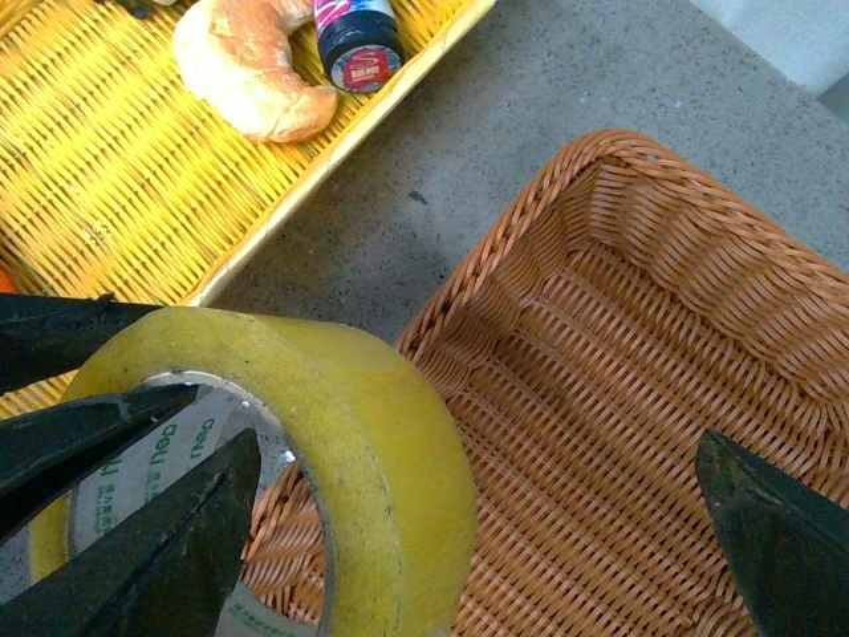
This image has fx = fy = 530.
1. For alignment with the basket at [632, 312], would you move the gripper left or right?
Right, as far as I can tell.
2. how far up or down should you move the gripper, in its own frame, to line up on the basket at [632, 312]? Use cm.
The gripper should go 7.1 cm down.
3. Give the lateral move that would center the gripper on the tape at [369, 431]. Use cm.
Maybe 1.9 cm left.
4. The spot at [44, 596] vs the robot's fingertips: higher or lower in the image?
In the image, the spot at [44, 596] appears lower than the robot's fingertips.
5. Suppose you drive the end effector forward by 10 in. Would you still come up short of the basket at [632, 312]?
No
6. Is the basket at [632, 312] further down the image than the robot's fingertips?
No.
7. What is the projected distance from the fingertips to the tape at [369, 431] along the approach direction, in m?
Around 0.008 m forward.
